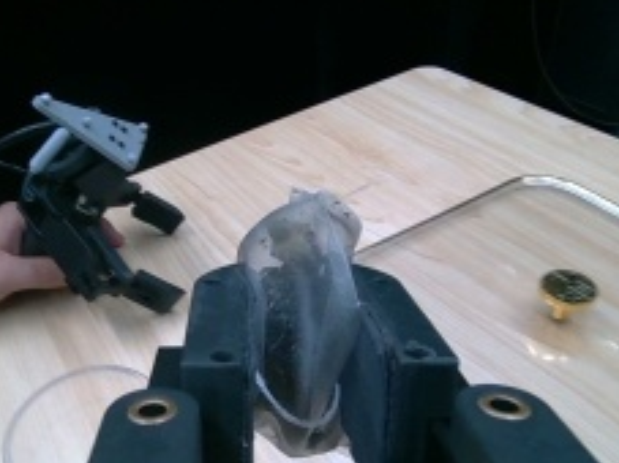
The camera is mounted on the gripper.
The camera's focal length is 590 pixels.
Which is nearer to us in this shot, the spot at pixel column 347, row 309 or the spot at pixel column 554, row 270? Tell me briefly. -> Closer: the spot at pixel column 347, row 309
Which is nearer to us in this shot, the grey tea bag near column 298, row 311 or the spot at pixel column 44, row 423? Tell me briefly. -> Closer: the grey tea bag near column 298, row 311
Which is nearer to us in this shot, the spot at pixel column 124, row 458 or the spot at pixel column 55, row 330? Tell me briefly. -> Closer: the spot at pixel column 124, row 458
